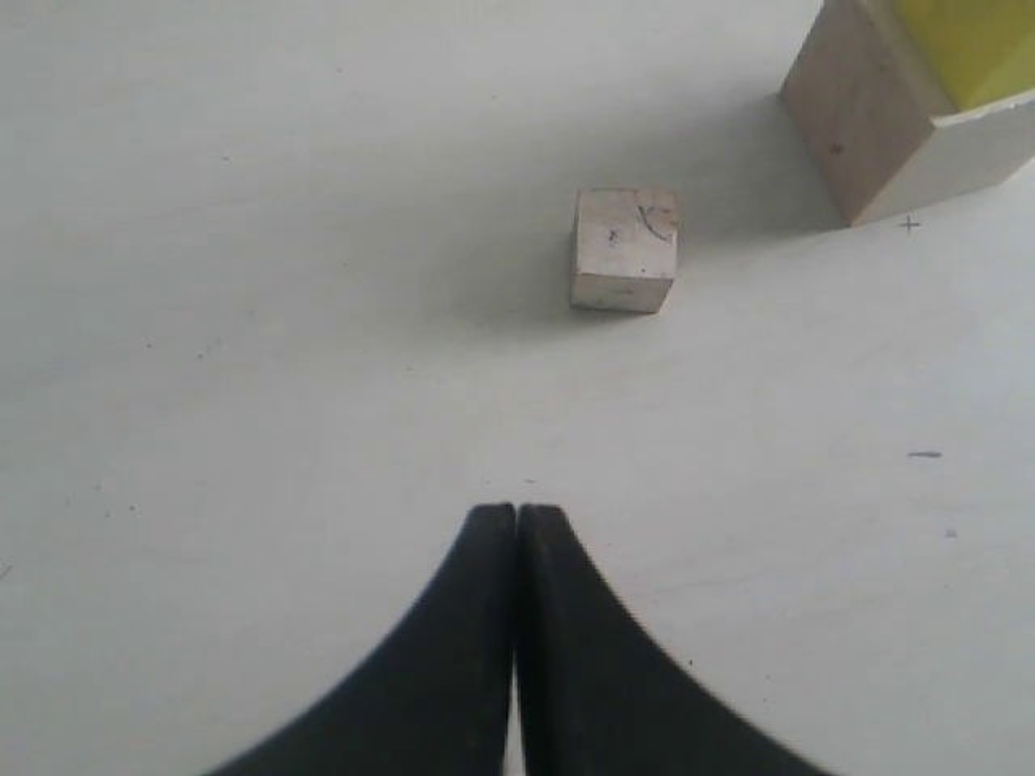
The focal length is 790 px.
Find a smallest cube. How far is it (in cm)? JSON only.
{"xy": [623, 270], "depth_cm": 31.7}
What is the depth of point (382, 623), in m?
0.31
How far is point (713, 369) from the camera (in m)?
0.34
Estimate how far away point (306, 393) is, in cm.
34.1
